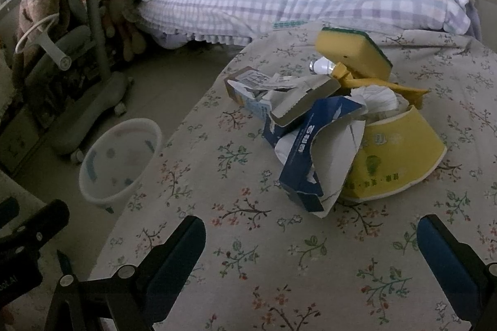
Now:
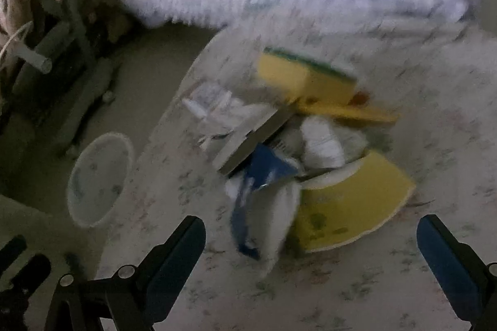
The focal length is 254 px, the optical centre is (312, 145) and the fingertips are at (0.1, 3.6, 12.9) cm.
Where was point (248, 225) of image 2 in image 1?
[311, 160]
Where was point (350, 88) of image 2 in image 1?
[387, 70]
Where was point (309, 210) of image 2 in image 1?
[366, 152]
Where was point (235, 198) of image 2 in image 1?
[288, 150]
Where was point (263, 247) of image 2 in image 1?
[324, 182]
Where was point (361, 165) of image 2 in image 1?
[409, 114]
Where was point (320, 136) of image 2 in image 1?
[374, 91]
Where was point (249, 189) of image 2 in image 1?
[308, 135]
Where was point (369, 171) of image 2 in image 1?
[415, 122]
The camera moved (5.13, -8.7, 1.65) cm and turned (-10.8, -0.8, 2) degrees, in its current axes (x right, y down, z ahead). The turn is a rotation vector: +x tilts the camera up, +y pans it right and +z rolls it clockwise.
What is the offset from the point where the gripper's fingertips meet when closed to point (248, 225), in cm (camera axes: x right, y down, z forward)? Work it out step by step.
In image 1: (311, 160)
Lens distortion: small
Corrected for the turn = (311, 160) rotated by (10.8, 0.8, -2) degrees = (314, 112)
Shift in y = 112 - 225 = -113 px
Pixels from centre = 112 - 145 = -33 px
Depth = (focal length × move down - pixels from centre × move ahead) / shift = (254 × (-8.7) - (-33) × 1.65) / (-113) = (-2209.8 - (-54.45)) / (-113) = -2155.35 / (-113) = 19.1 cm
Right of the camera ≈ -5.2 cm
Down from the camera ≈ 6.4 cm
Offset = (right, down, depth) - fingertips = (-5.2, 6.4, 19.1) - (0.1, 3.6, 12.9) = (-5.3, 2.8, 6.2) cm
Between the fingers? no
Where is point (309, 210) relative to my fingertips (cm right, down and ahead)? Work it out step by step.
In image 1: (366, 152)
Lens distortion: small
Corrected for the turn = (366, 152) rotated by (10.8, 0.8, -2) degrees = (370, 102)
Shift in y = 102 - 210 = -108 px
Pixels from centre = 102 - 145 = -43 px
Depth = (focal length × move down - pixels from centre × move ahead) / shift = (254 × (-8.7) - (-43) × 1.65) / (-108) = (-2209.8 - (-70.95)) / (-108) = -2138.85 / (-108) = 19.8 cm
Right of the camera = (x - centre x) × depth / focal length = (309 - 312) × 19.8 / 254 = -0.2 cm
Down from the camera = (y - centre y) × depth / focal length = (210 - 145) × 19.8 / 254 = 5.1 cm
Offset = (right, down, depth) - fingertips = (-0.2, 5.1, 19.8) - (0.1, 3.6, 12.9) = (-0.3, 1.5, 6.9) cm
Between the fingers? no
